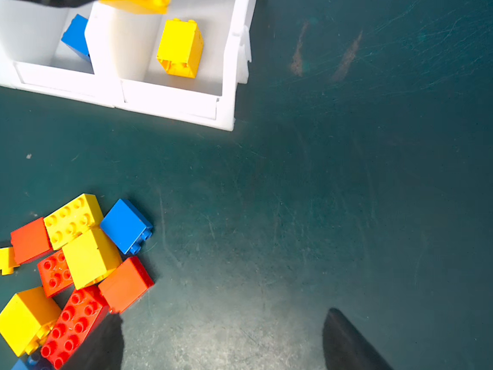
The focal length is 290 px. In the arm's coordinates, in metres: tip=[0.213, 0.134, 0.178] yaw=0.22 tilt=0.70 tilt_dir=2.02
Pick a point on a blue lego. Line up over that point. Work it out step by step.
Blue lego: at (76, 34)
Where the gripper would land: (250, 279)
Offset right in the picture ~ -0.176 m
Offset up in the picture ~ 0.226 m
Picture right, in the arm's axes = (cos(yaw), sin(yaw)) = (cos(0.22), sin(0.22)) = (0.976, 0.218)
Picture up, in the arm's axes = (-sin(yaw), cos(yaw)) = (-0.218, 0.976)
Move = offset right * picture right + offset up * picture up = -0.176 * (0.976, 0.218) + 0.226 * (-0.218, 0.976) = (-0.221, 0.182) m
New position = tip + move = (0.213, 0.134) + (-0.221, 0.182) = (-0.008, 0.316) m
Distance to move = sqrt((-0.221)**2 + 0.182**2) = 0.286 m
Lined up before the move (within 0.02 m)? 0.286 >= 0.02, so no
